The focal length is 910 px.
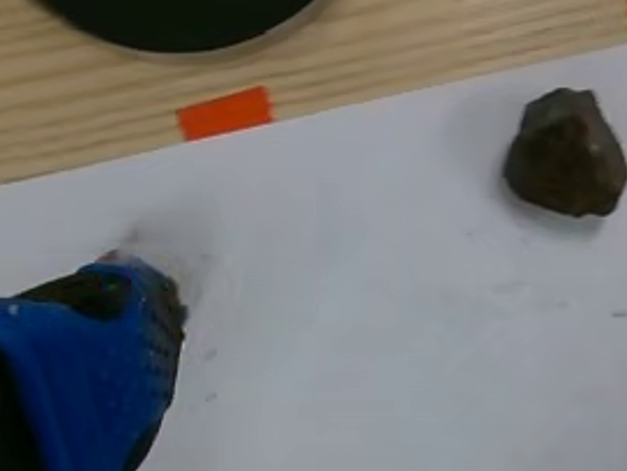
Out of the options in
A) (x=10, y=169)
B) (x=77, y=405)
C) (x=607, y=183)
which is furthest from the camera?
(x=10, y=169)

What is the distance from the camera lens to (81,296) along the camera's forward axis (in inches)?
4.07

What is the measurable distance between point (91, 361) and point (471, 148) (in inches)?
4.86

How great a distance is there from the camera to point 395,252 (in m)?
0.20

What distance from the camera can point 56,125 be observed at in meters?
0.21

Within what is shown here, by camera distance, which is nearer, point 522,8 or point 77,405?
point 77,405

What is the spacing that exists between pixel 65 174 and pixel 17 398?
12.6 cm

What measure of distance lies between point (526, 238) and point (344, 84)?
0.05 m

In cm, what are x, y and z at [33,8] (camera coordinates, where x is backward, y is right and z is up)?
(-21.1, -5.9, 4.8)

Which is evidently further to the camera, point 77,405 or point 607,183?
point 607,183

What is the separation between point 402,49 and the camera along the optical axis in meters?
0.20

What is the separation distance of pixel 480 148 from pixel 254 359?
69 mm

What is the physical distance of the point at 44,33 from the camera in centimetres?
21.1

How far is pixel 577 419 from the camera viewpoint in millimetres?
200

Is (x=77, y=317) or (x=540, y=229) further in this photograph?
(x=540, y=229)

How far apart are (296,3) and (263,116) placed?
25 millimetres

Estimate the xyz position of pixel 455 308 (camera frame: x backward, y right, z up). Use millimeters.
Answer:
(-203, 32, -16)

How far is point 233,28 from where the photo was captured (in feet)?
0.67

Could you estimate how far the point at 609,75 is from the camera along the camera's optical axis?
7.84 inches

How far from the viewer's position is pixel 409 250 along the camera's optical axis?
0.668 ft

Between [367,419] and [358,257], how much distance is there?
37 millimetres

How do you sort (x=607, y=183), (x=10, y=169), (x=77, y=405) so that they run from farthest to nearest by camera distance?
1. (x=10, y=169)
2. (x=607, y=183)
3. (x=77, y=405)

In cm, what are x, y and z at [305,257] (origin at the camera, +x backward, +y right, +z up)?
(-20.6, -0.1, -0.5)
